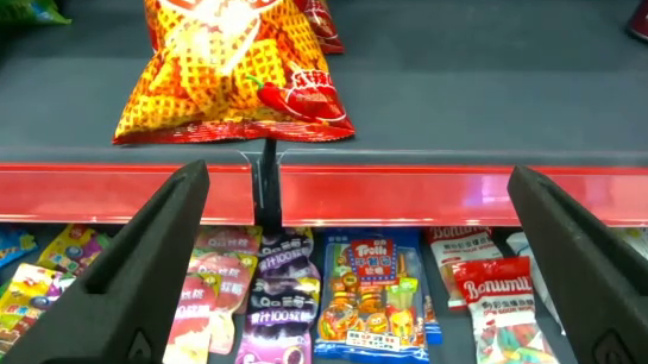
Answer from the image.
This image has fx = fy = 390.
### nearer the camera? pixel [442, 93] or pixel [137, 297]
Pixel [137, 297]

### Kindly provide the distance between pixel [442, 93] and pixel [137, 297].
Around 277 millimetres

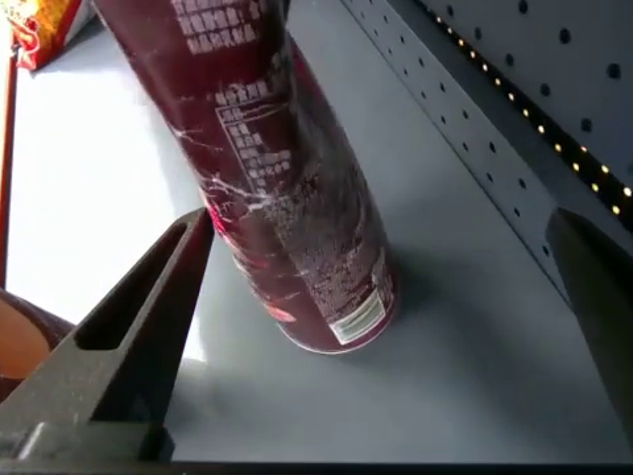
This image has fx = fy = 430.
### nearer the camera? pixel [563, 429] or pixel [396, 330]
Pixel [563, 429]

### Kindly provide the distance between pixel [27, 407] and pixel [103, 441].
Around 16 millimetres

